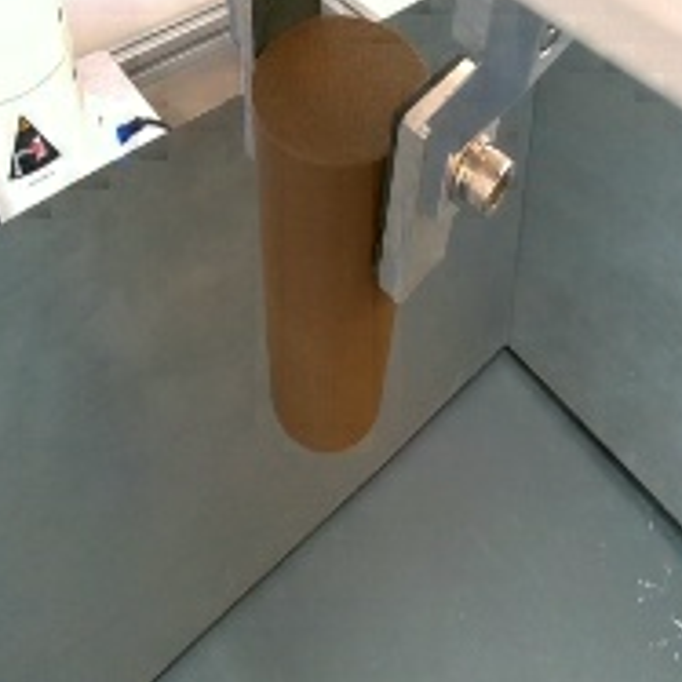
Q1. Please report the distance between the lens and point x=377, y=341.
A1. 16.3 cm.

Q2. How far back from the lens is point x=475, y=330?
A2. 44.0 cm.

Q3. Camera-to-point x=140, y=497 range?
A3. 31.6 cm.

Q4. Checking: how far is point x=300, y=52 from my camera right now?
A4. 12.9 cm.

